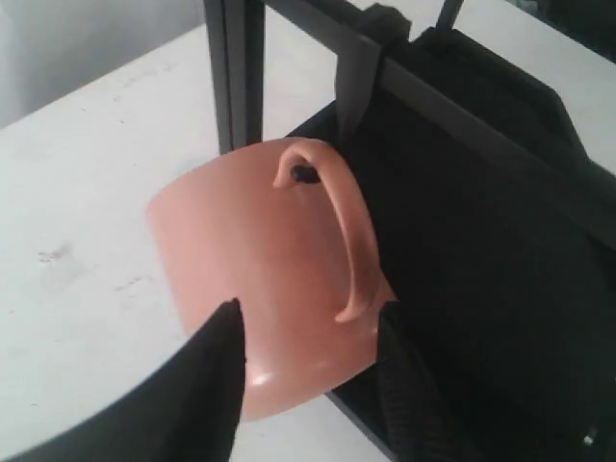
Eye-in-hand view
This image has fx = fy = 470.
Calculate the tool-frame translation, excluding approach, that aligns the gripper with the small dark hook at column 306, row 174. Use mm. left by 2 millimeters / up by 26 millimeters
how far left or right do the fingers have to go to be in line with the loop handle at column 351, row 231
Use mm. right by 12 millimeters
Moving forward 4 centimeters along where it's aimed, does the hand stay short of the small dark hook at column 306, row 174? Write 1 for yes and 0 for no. 1
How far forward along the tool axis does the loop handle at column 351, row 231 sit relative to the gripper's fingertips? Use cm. 3.2 centimeters
